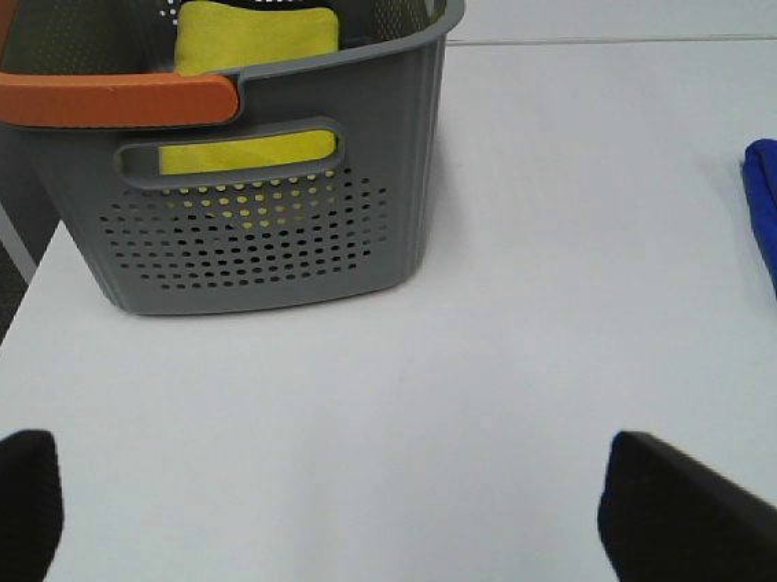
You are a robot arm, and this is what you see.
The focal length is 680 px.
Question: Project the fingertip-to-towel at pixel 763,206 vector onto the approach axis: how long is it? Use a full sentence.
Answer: The gripper's remaining advance to be level with the towel at pixel 763,206 is 318 millimeters.

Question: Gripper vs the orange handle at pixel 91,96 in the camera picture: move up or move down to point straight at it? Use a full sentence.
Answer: To aim directly at the orange handle at pixel 91,96, the end effector must shift, in its own camera frame, up.

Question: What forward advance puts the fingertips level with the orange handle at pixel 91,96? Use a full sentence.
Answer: Along where the gripper points, the separation between its tips and the orange handle at pixel 91,96 is 208 millimeters.

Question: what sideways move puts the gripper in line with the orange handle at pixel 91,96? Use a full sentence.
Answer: Laterally, the orange handle at pixel 91,96 lies away from the gripper tips by 103 millimeters to the left.

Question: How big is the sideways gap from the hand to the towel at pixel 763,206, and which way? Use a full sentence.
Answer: The horizontal offset in the image from the tool tip to the towel at pixel 763,206 is 275 millimeters to the right.

